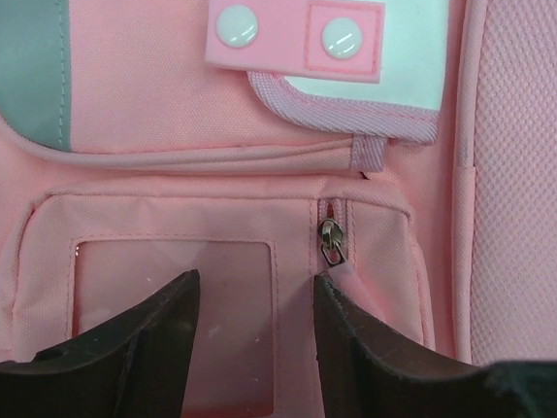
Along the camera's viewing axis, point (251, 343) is 132 millimeters out.
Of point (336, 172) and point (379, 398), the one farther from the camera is point (336, 172).
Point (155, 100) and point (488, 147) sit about 115 millimeters from each other.
